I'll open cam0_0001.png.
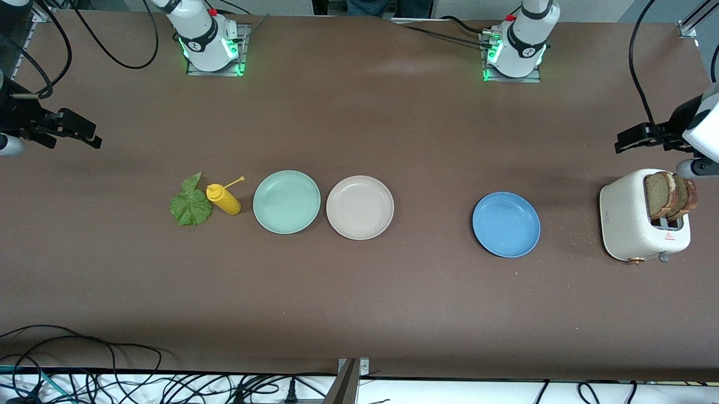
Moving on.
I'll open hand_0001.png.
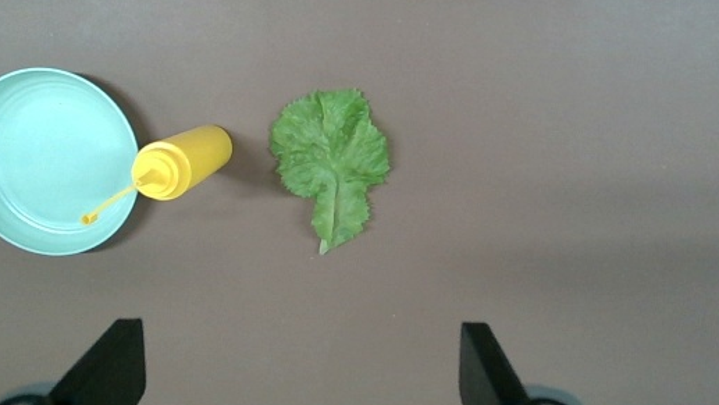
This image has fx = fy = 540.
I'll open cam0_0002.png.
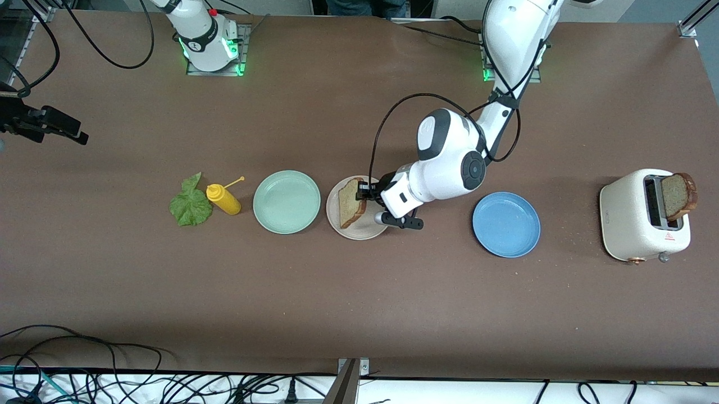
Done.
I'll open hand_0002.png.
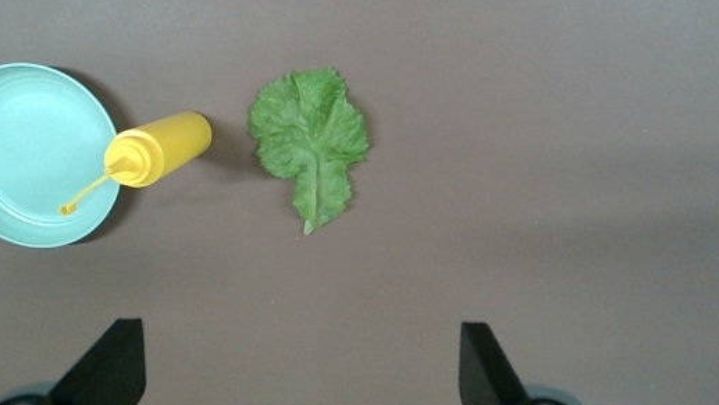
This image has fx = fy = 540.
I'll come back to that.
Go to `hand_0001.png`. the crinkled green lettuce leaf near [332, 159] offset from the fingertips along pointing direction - 38 cm
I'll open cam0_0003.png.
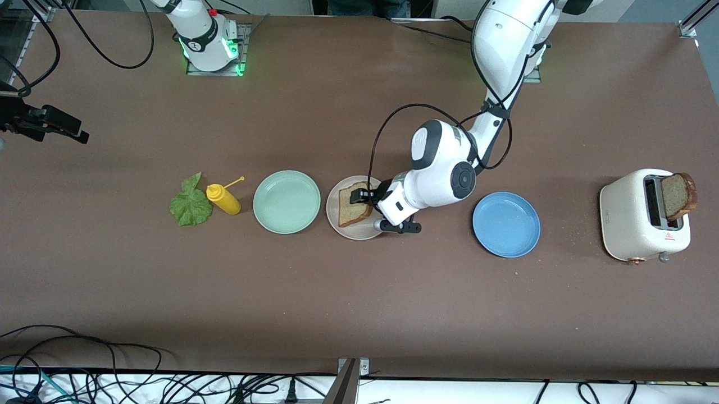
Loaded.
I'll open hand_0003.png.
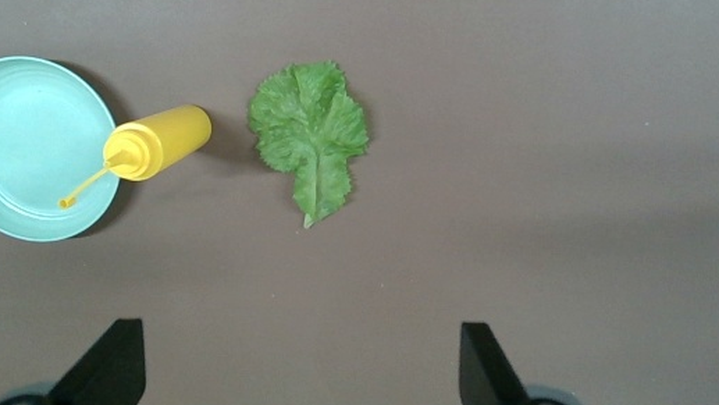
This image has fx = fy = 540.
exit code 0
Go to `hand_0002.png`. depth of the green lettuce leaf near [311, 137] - 55 cm
